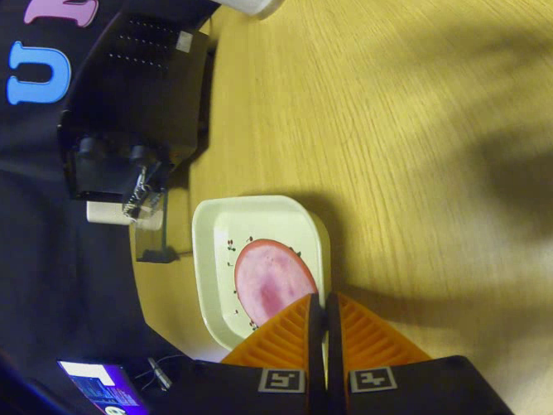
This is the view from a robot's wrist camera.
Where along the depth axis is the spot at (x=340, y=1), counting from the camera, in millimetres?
176
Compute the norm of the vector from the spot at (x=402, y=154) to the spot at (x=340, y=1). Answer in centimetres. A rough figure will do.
19
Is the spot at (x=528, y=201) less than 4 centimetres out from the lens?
no
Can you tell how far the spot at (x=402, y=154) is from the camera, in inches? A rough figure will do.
6
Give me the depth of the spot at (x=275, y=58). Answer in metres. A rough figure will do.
0.24
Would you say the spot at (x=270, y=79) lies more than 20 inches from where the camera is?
no
